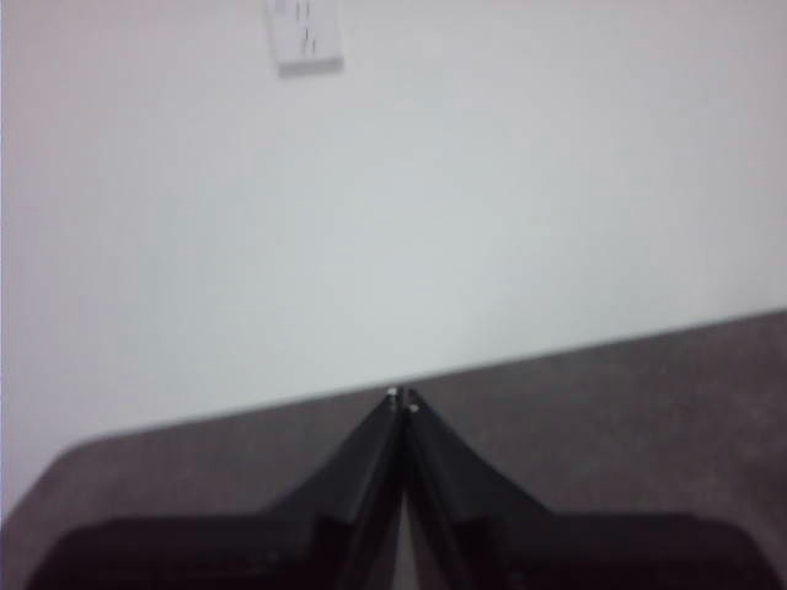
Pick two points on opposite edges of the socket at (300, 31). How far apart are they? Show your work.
Real size ≈ 8.6 cm
Edges: (272, 34), (338, 28)
Size in the image = √((338 - 272)² + (34 - 28)²) = 66 px
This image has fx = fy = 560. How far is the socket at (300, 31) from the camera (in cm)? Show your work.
Distance = focal length · real size / size in the image = 560 · 8.6 / 66 = 73.0 cm
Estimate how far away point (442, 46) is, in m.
0.768
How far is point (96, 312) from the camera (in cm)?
76.8
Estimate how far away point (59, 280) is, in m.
0.750
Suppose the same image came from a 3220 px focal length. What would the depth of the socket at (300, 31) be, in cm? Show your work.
Distance = focal length · real size / size in the image = 3220 · 8.6 / 66 = 419.6 cm
